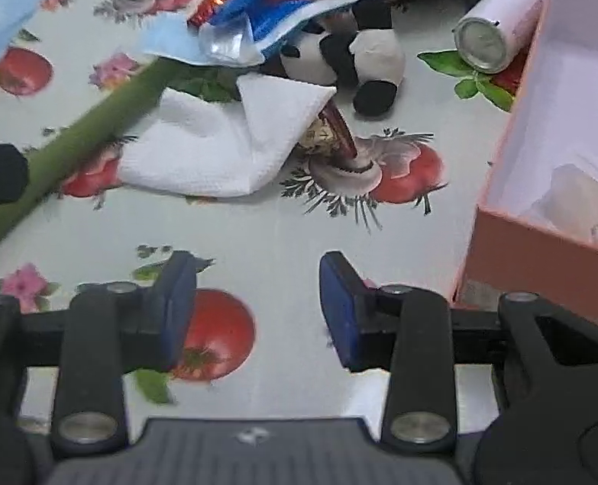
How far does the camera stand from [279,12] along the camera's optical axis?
17.66 inches

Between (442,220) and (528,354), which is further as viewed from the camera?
(442,220)

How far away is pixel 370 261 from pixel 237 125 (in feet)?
0.54

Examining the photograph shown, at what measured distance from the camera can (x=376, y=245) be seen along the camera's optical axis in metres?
0.40

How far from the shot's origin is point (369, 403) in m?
0.33

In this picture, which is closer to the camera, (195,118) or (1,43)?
(195,118)

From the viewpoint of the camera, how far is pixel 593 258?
0.774 ft

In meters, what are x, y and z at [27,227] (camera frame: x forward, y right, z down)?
(0.429, -0.221, -0.005)

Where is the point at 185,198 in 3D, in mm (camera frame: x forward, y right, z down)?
(434, -88, -33)

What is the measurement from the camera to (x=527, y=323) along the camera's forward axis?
8.7 cm

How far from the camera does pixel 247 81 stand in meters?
0.45

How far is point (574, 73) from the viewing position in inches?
18.38

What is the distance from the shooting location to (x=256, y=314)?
0.37 meters

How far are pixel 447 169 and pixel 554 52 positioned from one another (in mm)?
190

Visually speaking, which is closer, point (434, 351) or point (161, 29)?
point (434, 351)

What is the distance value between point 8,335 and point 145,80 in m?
0.45

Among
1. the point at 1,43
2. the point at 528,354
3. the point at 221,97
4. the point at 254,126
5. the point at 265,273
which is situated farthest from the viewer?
the point at 1,43

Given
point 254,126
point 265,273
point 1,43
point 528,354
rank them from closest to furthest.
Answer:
point 528,354
point 265,273
point 254,126
point 1,43

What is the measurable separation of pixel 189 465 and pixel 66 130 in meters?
0.46

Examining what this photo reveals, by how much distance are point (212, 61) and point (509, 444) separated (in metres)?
0.44

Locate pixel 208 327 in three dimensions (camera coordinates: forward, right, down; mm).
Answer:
(369, -58, 57)

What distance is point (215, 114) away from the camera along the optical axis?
448mm

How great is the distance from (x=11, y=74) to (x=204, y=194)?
0.896ft
